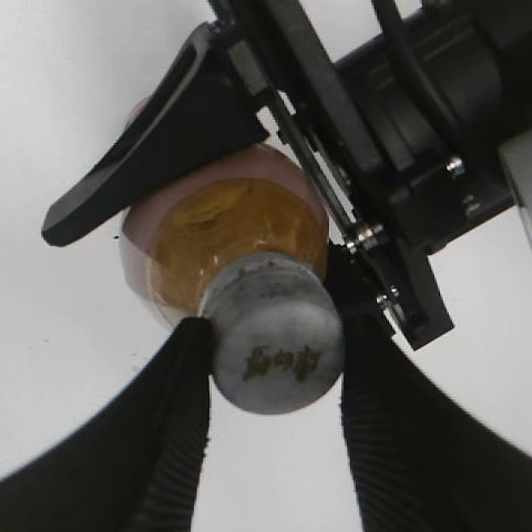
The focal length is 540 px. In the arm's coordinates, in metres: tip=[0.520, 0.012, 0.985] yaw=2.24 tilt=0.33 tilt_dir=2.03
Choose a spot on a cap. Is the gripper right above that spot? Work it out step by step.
Cap: at (273, 344)
Going straight down, the gripper lands at: (279, 359)
Gap right in the image ≈ -0.004 m
Gap up in the image ≈ 0.012 m
Image right, in the arm's axes = (cos(yaw), sin(yaw)) = (cos(2.24), sin(2.24)) = (-0.620, 0.784)
Image up, in the arm's axes = (-sin(yaw), cos(yaw)) = (-0.784, -0.620)
Move = gap right · image right + gap up · image up = -0.004 · (-0.620, 0.784) + 0.012 · (-0.784, -0.620) = (-0.007, -0.011) m
Goal = tip + move = (0.520, 0.012) + (-0.007, -0.011) = (0.513, 0.001) m
Distance to move = √((-0.007)² + (-0.011)²) = 0.013 m
Lined up (within 0.02 m)? 0.013 < 0.02, so yes
